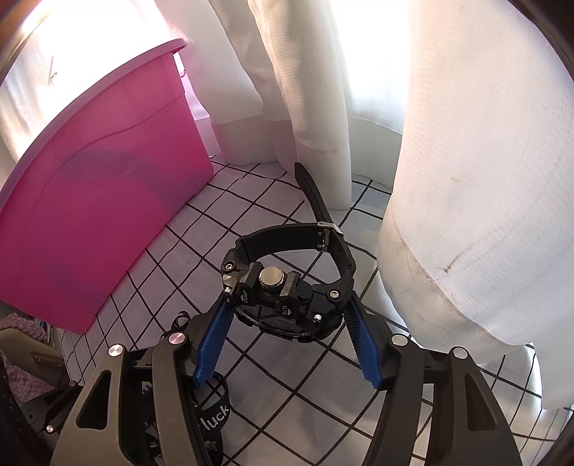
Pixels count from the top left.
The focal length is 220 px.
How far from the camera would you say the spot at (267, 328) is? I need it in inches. Close to 4.2 in.
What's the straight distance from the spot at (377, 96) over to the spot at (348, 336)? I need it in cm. The distance is about 18.9 cm.
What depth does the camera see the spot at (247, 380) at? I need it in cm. It's about 13.5 cm away.
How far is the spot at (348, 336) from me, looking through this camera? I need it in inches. Its depth is about 5.5 in.
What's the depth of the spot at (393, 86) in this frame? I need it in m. I'd estimate 0.124 m.
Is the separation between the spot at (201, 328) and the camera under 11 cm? Yes.
